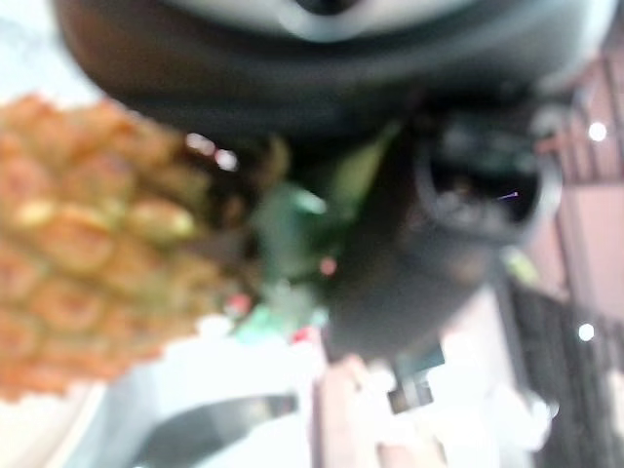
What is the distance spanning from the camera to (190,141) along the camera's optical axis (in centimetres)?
9.8

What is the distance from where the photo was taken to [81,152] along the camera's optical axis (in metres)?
0.10

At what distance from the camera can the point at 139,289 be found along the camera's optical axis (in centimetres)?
9.4

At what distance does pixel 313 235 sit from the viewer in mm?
92

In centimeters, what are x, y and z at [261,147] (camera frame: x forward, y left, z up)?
(7.4, 1.6, 2.5)

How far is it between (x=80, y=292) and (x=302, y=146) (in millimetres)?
80

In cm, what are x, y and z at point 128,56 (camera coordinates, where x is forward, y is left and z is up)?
(4.2, 2.8, 2.7)

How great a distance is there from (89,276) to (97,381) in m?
0.05

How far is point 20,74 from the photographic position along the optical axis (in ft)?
0.64

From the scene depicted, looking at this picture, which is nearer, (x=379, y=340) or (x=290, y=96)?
(x=290, y=96)

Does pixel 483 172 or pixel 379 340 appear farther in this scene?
pixel 379 340

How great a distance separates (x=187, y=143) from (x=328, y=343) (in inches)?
3.19

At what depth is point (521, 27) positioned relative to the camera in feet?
0.13

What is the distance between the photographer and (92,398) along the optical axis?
17.1 cm

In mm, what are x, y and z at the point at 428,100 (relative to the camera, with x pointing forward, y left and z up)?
(50, -17, 24)

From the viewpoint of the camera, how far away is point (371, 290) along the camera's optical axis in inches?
2.97

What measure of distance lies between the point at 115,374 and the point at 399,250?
0.378 ft

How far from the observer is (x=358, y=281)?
0.08 m

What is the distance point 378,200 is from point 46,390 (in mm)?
125
